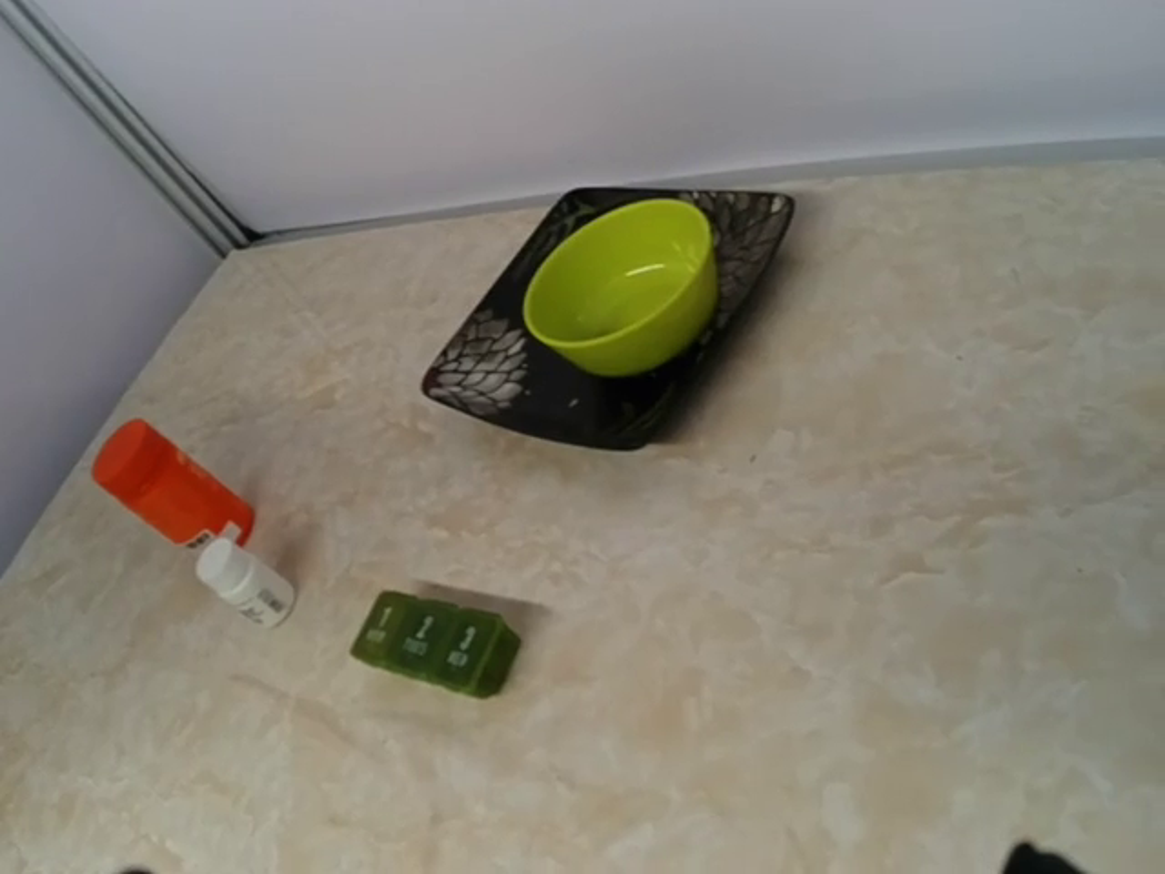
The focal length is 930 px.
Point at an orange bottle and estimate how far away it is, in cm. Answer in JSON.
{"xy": [139, 465], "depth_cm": 55.6}
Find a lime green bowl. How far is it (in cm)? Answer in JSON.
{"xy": [621, 299], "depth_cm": 54.7}
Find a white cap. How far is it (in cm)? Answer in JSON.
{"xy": [224, 565], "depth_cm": 51.9}
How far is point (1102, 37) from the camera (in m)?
0.435
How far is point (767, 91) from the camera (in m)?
0.566
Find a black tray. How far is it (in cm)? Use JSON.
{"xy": [496, 374], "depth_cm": 57.9}
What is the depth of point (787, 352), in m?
0.488
